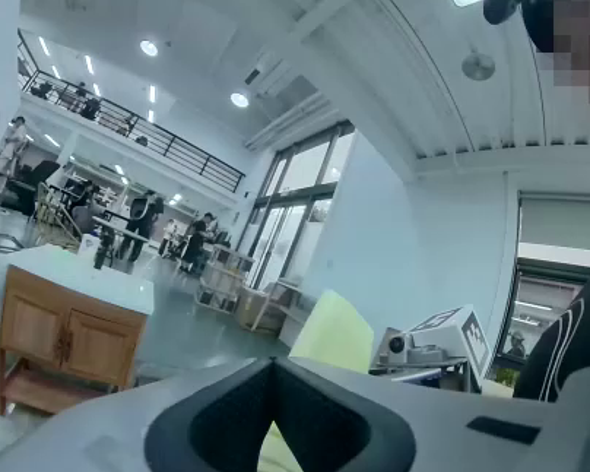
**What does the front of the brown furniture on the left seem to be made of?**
It seems to be made of wood.

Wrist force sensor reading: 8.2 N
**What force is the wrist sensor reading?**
The wrist force sensor reads 8.2 N.

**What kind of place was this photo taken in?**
It is a large indoor workspace with a high ceiling and an upper level behind a railing.

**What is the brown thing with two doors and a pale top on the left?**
A small cabinet

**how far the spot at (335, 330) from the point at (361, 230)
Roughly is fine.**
about 277 cm

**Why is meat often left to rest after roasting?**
Resting lets the juices settle back into the meat, so less runs out when it is cut.

